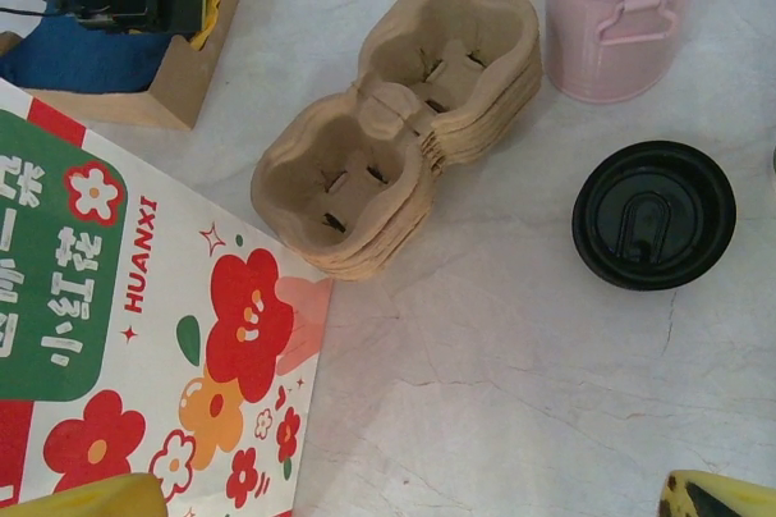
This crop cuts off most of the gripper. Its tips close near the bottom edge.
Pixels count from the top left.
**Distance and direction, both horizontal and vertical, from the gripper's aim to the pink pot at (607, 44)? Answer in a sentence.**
The sideways and vertical offset from the gripper's axis to the pink pot at (607, 44) is 5.0 in to the right and 3.3 in up.

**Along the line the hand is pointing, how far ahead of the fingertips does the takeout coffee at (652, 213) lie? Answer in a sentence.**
Moving straight along its axis, the tool tip reaches the level of the takeout coffee at (652, 213) after 9.6 in.

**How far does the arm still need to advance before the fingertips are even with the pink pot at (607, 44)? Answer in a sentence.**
Moving straight along its axis, the tool tip reaches the level of the pink pot at (607, 44) after 11.3 in.

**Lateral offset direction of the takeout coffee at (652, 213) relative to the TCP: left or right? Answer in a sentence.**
Relative to my fingers, the takeout coffee at (652, 213) is on my right.

